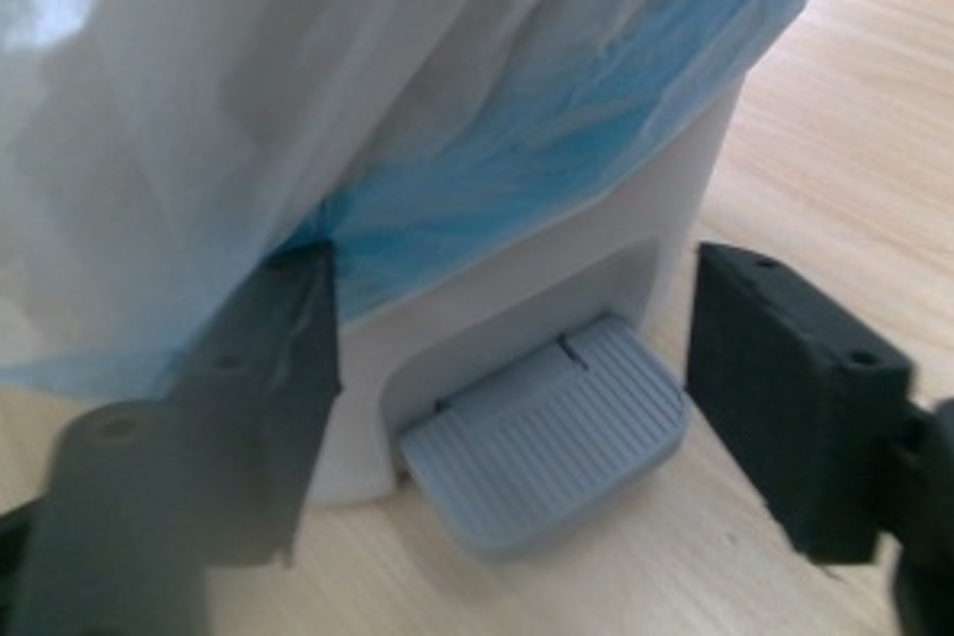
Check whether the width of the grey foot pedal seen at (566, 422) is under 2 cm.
no
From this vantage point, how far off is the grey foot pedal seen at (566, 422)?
It's 19.7 cm away.
